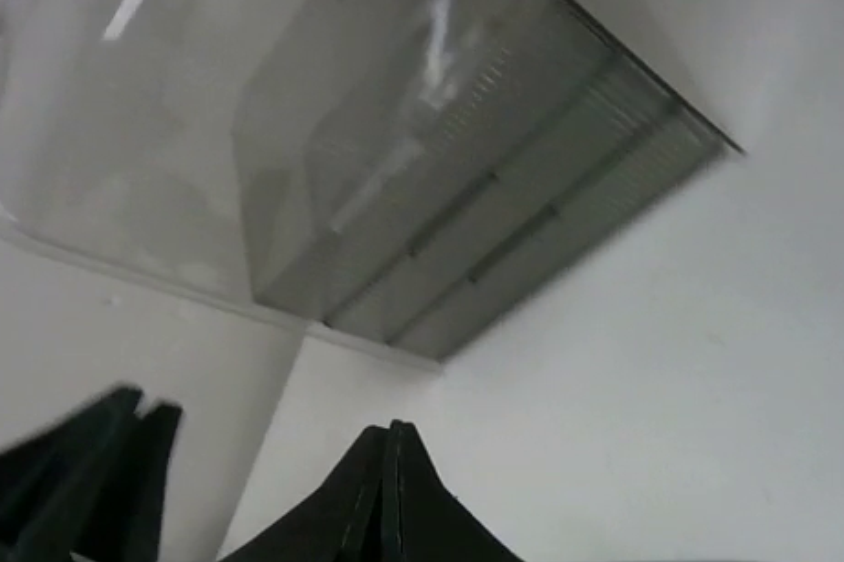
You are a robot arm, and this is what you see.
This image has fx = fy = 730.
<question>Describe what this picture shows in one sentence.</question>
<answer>A blurry, tilted view shows dark gripper fingers at the lower left and bottom, in front of white surfaces and a glossy grey, see-through-looking structure with ribbed panels and dark slots.</answer>
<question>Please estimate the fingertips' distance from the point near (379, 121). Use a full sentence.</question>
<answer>The gap from the gripper tips to the point near (379, 121) is around 8.8 in.</answer>
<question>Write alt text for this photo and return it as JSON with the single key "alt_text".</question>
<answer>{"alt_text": "Dark gripper fingers in front of a glossy grey panelled structure and plain white surfaces, seen at a tilt"}</answer>
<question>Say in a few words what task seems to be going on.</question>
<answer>Unclear; perhaps reaching into a white compartment</answer>
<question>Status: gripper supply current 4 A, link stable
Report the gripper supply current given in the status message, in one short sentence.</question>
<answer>The gripper supply current is 4 A.</answer>
